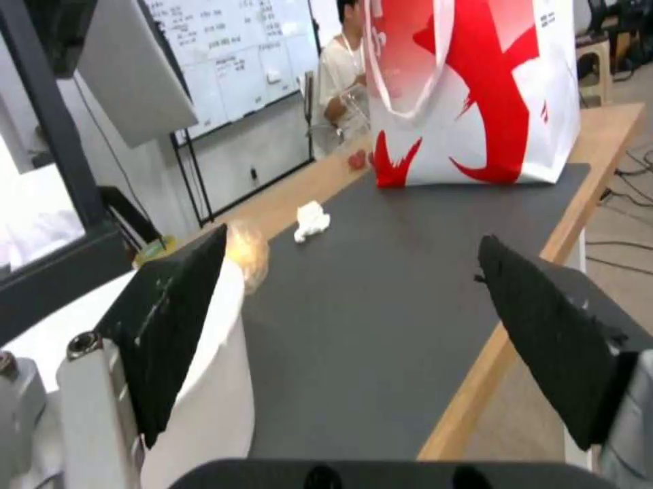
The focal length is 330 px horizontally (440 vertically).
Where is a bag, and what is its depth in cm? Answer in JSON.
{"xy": [473, 83], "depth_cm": 43.1}
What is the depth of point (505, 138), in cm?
44.5
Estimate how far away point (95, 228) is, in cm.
59.5
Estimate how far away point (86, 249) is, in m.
0.54
